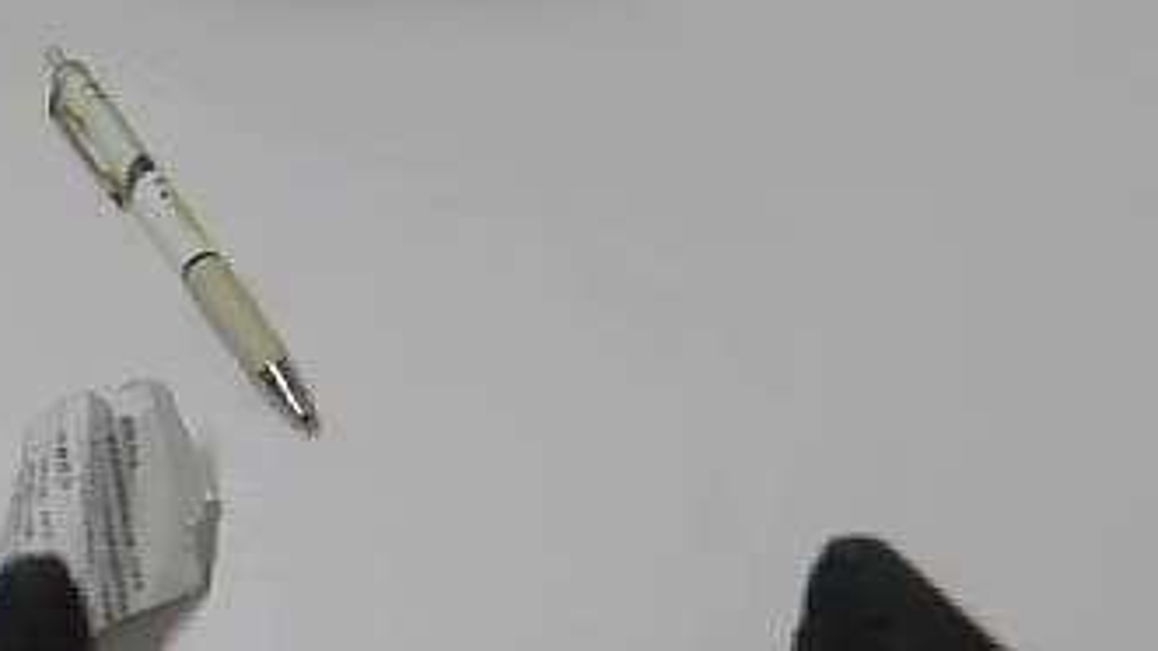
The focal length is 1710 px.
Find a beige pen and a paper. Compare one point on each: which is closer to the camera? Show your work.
Beige pen: pixel (89, 120), depth: about 45.8 cm
Paper: pixel (113, 481), depth: about 36.1 cm
Compare the depths: 36.1 < 45.8
Answer: paper
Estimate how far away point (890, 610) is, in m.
0.106
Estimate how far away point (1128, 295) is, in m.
0.424
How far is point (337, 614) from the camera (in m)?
0.374
